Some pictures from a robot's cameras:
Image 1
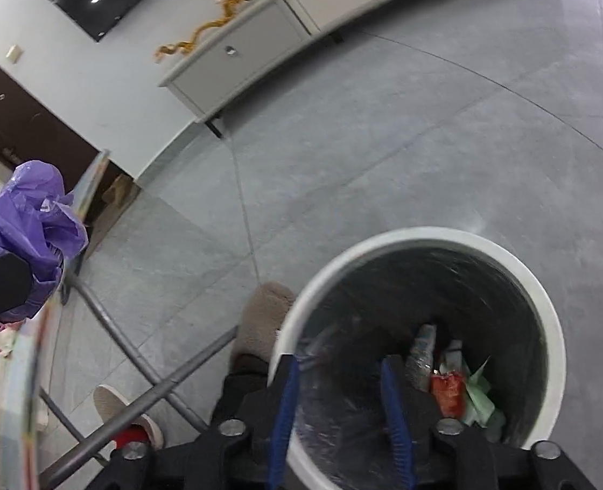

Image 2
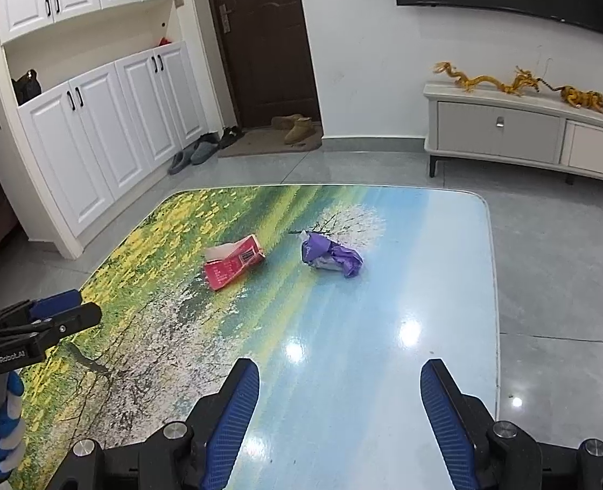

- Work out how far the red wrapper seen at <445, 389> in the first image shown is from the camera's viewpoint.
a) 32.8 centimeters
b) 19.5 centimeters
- a) 32.8 centimeters
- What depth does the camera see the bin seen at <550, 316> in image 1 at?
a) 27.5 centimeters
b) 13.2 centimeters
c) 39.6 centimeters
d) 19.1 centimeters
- d) 19.1 centimeters
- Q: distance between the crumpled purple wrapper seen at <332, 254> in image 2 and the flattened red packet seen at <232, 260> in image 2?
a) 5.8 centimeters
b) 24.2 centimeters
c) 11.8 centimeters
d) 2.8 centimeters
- c) 11.8 centimeters
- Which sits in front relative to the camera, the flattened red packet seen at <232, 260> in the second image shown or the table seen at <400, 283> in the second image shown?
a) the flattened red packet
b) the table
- b) the table
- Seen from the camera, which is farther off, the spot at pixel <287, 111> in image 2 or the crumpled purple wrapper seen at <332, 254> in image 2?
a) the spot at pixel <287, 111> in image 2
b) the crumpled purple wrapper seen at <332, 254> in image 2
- a) the spot at pixel <287, 111> in image 2
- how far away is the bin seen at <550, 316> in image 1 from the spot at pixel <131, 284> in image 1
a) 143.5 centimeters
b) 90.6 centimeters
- a) 143.5 centimeters
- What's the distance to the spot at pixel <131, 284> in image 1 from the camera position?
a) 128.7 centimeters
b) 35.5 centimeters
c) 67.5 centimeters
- a) 128.7 centimeters
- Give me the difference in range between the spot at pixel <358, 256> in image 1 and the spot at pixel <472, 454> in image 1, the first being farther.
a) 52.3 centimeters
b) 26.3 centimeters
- b) 26.3 centimeters
